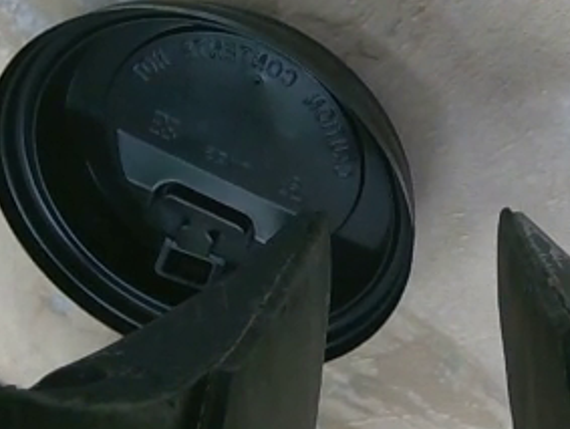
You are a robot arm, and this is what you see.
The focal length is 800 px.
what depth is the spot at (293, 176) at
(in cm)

approx. 17.7 centimeters

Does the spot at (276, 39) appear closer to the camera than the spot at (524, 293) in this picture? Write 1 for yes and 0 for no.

0

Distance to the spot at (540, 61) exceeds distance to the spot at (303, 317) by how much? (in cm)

approx. 4.4 centimeters

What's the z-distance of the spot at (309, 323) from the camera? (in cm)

approx. 12.1 centimeters

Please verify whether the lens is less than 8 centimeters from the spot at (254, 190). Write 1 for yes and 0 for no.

0

